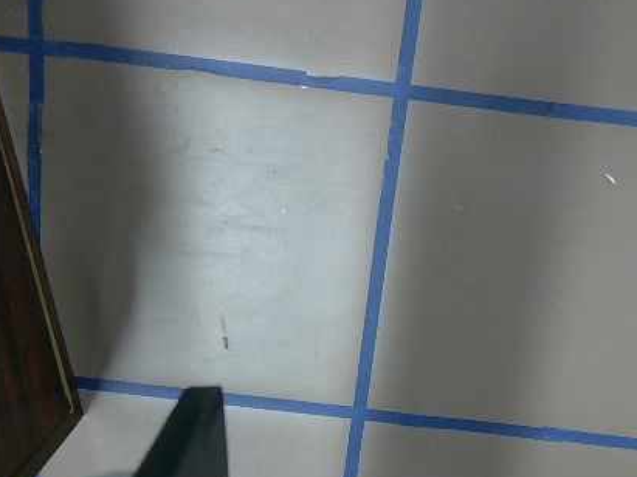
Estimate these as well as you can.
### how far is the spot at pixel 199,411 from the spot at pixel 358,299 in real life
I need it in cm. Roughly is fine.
38 cm.

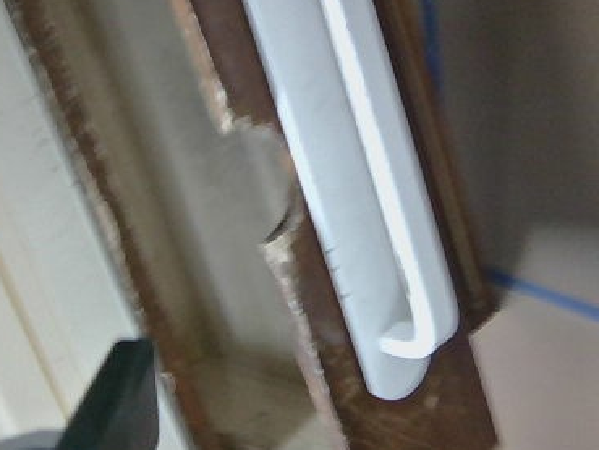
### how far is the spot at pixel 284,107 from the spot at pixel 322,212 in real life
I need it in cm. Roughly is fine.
4 cm.

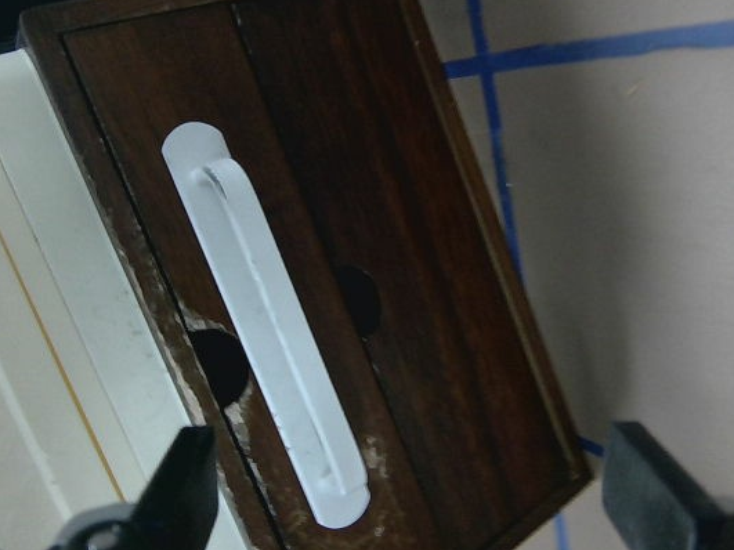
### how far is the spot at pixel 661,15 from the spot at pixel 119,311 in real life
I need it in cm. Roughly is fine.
26 cm.

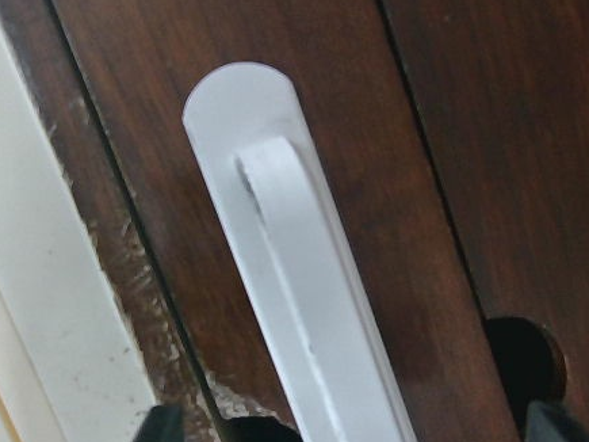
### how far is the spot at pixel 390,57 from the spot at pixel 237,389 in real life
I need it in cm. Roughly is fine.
10 cm.

